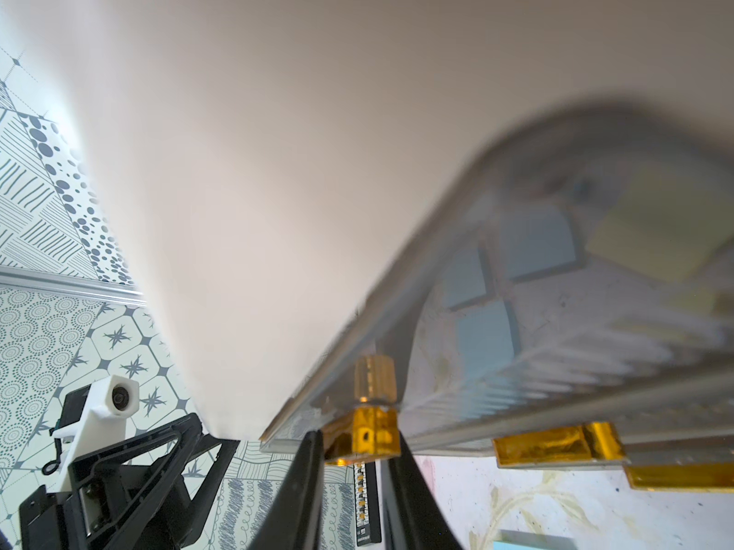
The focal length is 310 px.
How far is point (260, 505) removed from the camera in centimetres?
58.3

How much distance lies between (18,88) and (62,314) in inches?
17.88

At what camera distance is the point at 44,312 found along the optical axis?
0.609 meters

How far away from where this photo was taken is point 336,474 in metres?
0.665

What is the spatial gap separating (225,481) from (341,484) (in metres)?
0.235

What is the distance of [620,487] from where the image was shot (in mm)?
211

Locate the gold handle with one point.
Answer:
[374,378]

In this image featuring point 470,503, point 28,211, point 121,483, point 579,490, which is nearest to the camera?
point 121,483

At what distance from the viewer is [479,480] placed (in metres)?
0.321

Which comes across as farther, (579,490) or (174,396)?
(174,396)

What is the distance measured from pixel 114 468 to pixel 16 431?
553 millimetres

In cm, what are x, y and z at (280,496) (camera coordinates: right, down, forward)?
(-2.0, 4.6, 6.9)

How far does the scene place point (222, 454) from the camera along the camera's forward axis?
24.4cm

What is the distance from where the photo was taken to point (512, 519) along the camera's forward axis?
0.916 feet

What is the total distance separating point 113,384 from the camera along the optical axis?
0.249 meters

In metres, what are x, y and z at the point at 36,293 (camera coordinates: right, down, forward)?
(-0.713, 0.037, 0.621)

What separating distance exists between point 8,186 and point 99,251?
160 mm

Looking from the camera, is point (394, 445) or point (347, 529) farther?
point (347, 529)
